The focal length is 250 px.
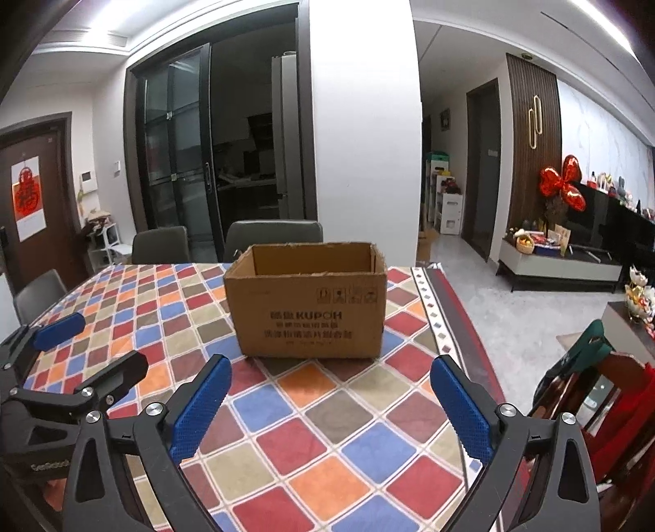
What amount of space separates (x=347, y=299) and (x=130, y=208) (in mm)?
2153

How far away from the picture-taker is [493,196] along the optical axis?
2303 mm

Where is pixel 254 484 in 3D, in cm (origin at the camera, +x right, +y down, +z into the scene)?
(-8.8, 23.2, 21.0)

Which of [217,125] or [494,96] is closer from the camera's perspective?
[494,96]

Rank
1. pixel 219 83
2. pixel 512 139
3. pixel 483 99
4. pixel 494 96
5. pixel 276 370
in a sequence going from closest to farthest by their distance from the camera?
1. pixel 276 370
2. pixel 512 139
3. pixel 494 96
4. pixel 483 99
5. pixel 219 83

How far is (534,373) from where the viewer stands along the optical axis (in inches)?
42.09

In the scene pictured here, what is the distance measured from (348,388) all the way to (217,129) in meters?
4.06

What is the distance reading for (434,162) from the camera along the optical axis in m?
3.45

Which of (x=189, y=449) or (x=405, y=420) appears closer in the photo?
(x=189, y=449)

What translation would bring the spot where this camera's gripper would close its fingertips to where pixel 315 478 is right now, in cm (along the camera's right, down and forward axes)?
(-2.0, 18.6, 9.3)

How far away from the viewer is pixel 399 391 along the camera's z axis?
0.33m

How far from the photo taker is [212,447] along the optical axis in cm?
24.8

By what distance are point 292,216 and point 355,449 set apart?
63.32 inches

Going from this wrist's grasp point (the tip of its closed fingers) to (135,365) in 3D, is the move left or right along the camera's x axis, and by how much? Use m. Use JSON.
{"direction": "left", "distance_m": 0.111}

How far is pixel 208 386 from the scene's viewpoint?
8.5cm

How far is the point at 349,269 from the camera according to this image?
475mm

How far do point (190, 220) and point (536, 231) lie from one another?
3.03 meters

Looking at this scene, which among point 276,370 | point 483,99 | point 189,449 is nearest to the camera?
point 189,449

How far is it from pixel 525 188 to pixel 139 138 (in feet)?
11.21

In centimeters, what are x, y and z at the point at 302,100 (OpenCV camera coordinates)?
(-16.2, -99.8, 112.3)

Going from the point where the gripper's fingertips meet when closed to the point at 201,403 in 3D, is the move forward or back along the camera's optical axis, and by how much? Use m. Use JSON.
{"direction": "back", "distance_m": 0.052}

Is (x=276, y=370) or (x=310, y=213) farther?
(x=310, y=213)

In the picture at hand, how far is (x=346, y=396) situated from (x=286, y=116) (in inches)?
63.54

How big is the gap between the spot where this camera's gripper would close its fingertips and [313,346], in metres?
0.26

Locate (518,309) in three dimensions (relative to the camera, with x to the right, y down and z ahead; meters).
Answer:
(1.513, 0.223, 1.636)

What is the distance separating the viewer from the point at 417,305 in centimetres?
53.1

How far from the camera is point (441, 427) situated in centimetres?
26.9
